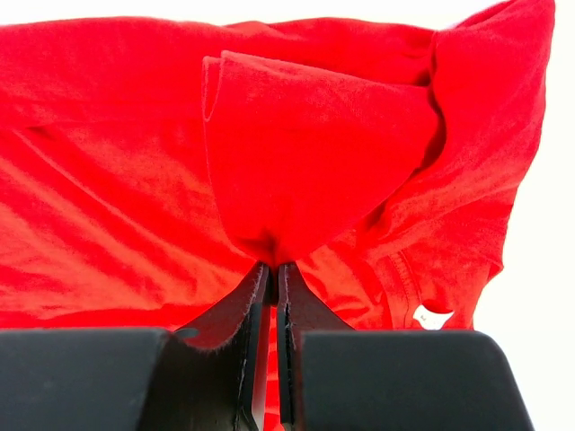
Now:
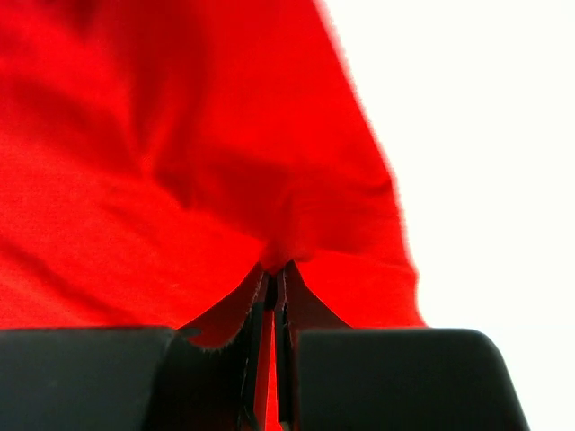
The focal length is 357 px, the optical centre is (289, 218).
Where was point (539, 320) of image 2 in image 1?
[547, 294]
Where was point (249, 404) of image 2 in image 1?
on the gripper
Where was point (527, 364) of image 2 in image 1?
[520, 333]
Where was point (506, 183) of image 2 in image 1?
out of view
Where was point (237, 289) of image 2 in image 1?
on the gripper
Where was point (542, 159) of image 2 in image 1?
out of view
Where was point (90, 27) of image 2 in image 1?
out of view
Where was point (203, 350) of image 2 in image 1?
on the gripper
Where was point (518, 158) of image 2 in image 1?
out of view
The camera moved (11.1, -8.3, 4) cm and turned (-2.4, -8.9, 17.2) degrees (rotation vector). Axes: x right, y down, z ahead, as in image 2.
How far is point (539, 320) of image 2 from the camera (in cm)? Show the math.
Same point in image 1: (547, 294)
Lens distortion: small
Without the rotation = (547, 294) rotated by (2.4, 8.9, -17.2) degrees = (652, 189)
Disparity in y = 189 - 320 = -131 px
Pixels from centre = 189 - 218 = -29 px
Depth = (focal length * move down - pixels from centre * move ahead) / disparity = (357 * (-8.3) - (-29) * 4) / (-131) = (-2963.1 - (-116)) / (-131) = -2847.1 / (-131) = 21.7 cm
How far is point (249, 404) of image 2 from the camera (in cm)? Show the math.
Same point in image 1: it moves with the camera, so can't triangulate
Estimated depth ~ 6.2 cm
